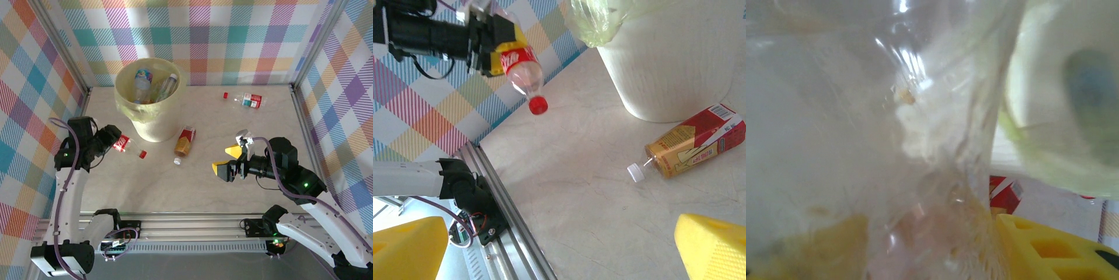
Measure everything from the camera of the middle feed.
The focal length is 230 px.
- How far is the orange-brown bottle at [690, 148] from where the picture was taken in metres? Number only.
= 0.348
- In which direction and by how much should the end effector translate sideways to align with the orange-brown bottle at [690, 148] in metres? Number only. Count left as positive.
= -0.202
